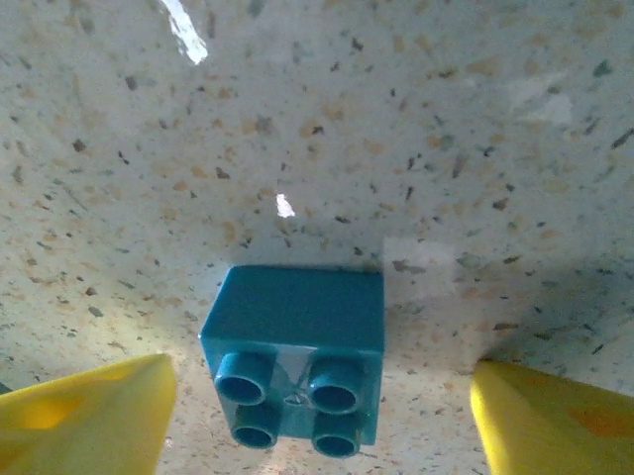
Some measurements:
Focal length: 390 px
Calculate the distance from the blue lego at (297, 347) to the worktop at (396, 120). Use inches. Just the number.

1.6

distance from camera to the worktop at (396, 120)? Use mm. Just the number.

59

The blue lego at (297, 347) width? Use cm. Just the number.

3.1

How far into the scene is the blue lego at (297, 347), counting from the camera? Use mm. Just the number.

64

